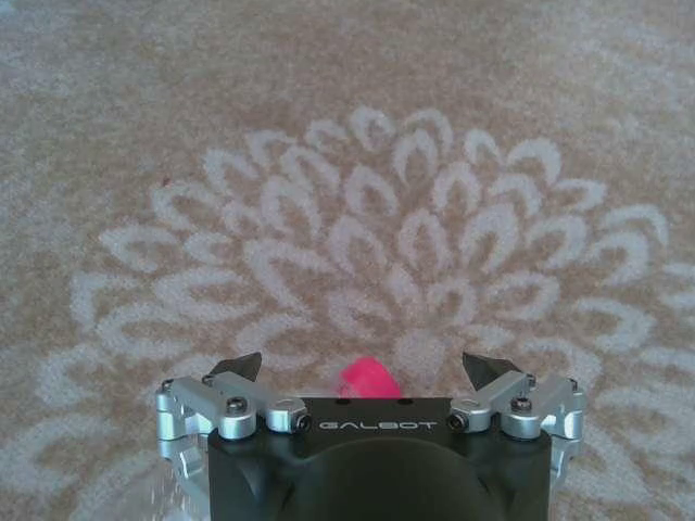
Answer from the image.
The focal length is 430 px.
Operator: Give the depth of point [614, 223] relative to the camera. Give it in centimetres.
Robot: 31.9
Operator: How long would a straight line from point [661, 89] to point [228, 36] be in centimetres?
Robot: 43.3
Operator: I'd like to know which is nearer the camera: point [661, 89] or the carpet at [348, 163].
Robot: carpet at [348, 163]
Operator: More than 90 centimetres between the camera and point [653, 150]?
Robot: No
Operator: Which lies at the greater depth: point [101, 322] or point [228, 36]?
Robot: point [228, 36]
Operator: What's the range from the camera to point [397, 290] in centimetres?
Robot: 27.6
